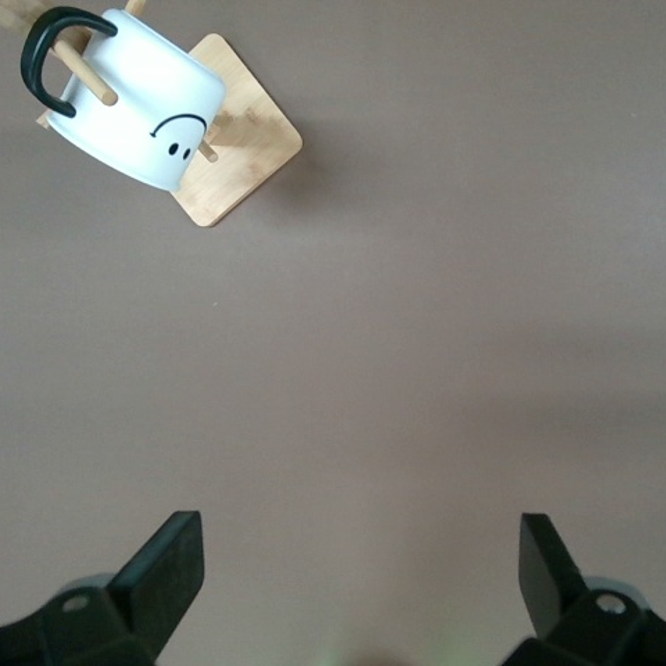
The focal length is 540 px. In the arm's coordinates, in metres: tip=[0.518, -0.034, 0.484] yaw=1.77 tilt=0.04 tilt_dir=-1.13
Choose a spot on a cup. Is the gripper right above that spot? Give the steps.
Cup: at (149, 135)
Spot straight below the gripper: (405, 350)
Gap right in the image ≈ -0.157 m
Gap up in the image ≈ 0.179 m
Image right, in the arm's axes = (cos(yaw), sin(yaw)) = (cos(1.77), sin(1.77)) = (-0.198, 0.980)
Image up, in the arm's axes = (-sin(yaw), cos(yaw)) = (-0.980, -0.198)
Move = gap right × image right + gap up × image up = -0.157 × (-0.198, 0.980) + 0.179 × (-0.980, -0.198) = (-0.144, -0.189) m
New position = tip + move = (0.518, -0.034) + (-0.144, -0.189) = (0.374, -0.223) m
Distance to move = √((-0.144)² + (-0.189)²) = 0.238 m
Lined up (within 0.02 m)? 0.238 ≥ 0.02, so no
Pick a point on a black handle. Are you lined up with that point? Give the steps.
Black handle: at (47, 35)
Spot straight below the gripper: (405, 350)
Gap right in the image ≈ -0.195 m
Gap up in the image ≈ 0.226 m
Image right, in the arm's axes = (cos(yaw), sin(yaw)) = (cos(1.77), sin(1.77)) = (-0.198, 0.980)
Image up, in the arm's axes = (-sin(yaw), cos(yaw)) = (-0.980, -0.198)
Move = gap right × image right + gap up × image up = -0.195 × (-0.198, 0.980) + 0.226 × (-0.980, -0.198) = (-0.183, -0.236) m
New position = tip + move = (0.518, -0.034) + (-0.183, -0.236) = (0.335, -0.270) m
Distance to move = √((-0.183)² + (-0.236)²) = 0.299 m
Lined up (within 0.02 m)? 0.299 ≥ 0.02, so no
